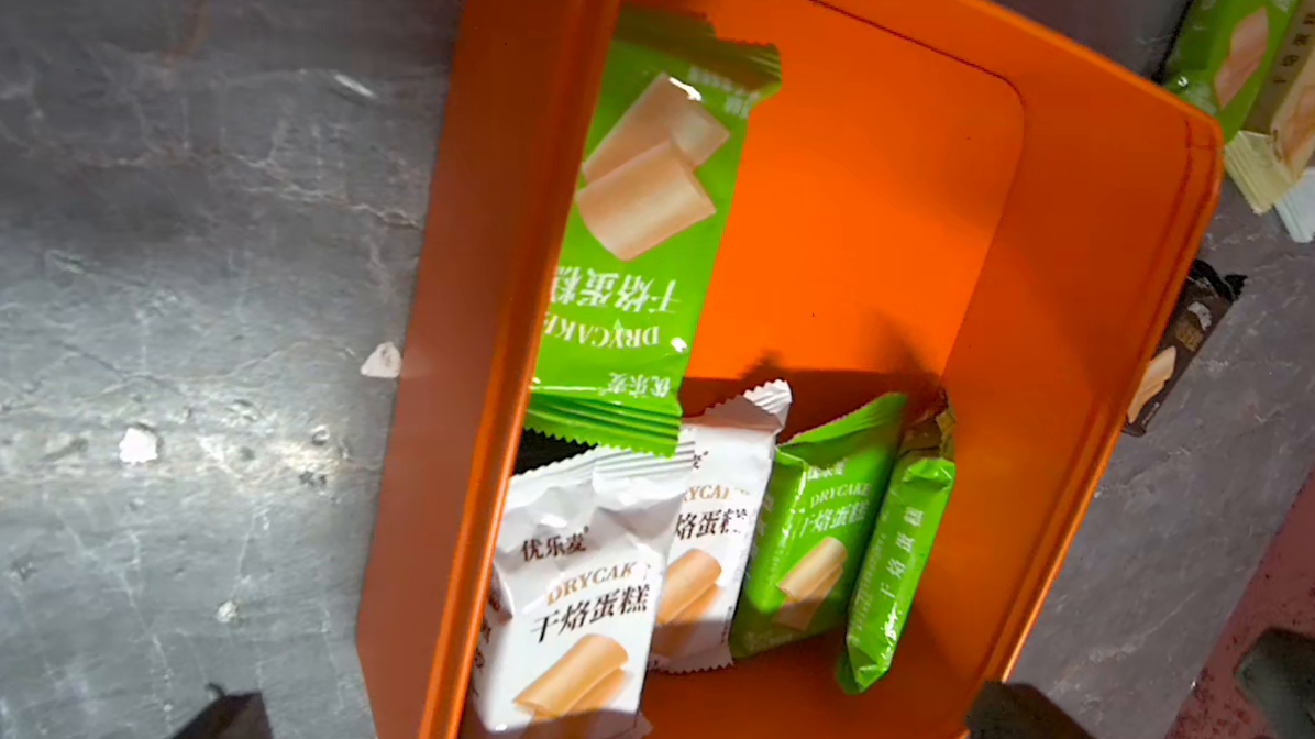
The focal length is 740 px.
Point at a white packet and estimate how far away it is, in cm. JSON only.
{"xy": [731, 437], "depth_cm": 20.0}
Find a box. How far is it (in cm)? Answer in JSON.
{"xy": [973, 189], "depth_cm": 23.4}
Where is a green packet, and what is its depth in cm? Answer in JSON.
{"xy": [686, 84], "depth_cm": 13.8}
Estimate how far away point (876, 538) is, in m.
0.23
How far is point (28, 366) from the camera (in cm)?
13.4
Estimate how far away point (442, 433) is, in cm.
13.6
